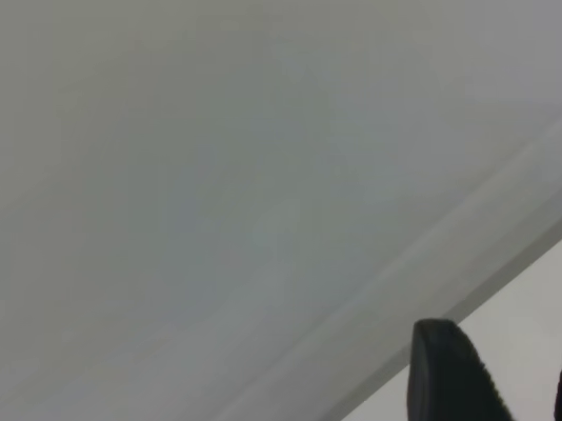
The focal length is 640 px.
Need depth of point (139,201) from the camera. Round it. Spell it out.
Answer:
forty centimetres
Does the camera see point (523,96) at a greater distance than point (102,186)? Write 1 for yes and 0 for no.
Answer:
1
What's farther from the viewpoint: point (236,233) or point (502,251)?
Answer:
point (502,251)
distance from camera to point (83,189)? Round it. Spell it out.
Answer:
thirty-seven centimetres
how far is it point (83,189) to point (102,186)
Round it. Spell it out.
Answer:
one centimetre
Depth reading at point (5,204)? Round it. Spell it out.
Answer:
thirty-five centimetres
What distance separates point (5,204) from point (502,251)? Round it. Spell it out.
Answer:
forty-three centimetres
